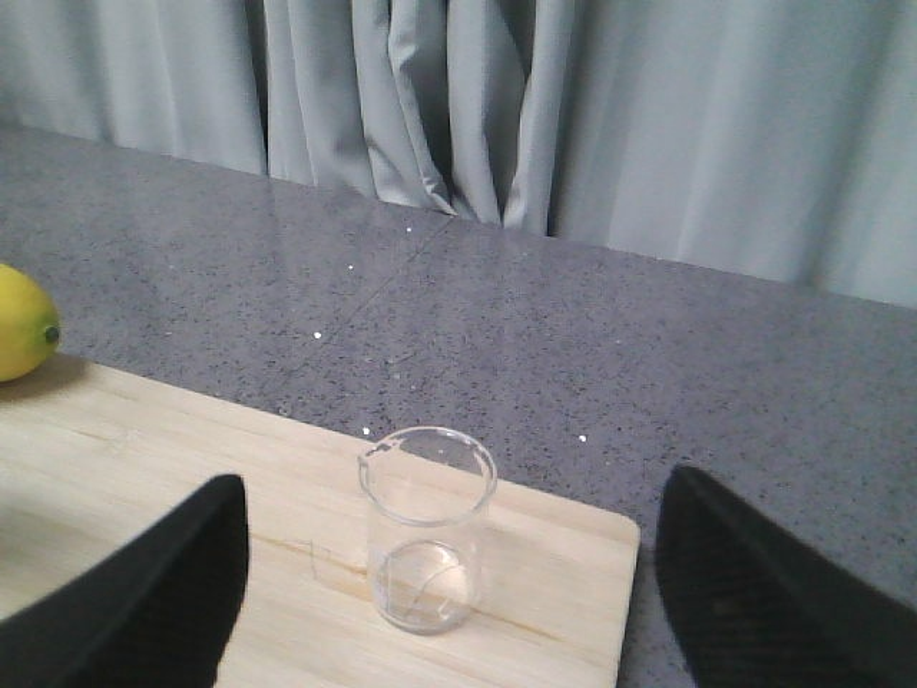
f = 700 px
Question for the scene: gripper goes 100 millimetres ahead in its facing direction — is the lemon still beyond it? Yes
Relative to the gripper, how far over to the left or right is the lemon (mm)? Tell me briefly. In the left-right direction, the lemon is displaced from the claw by 210 millimetres left.
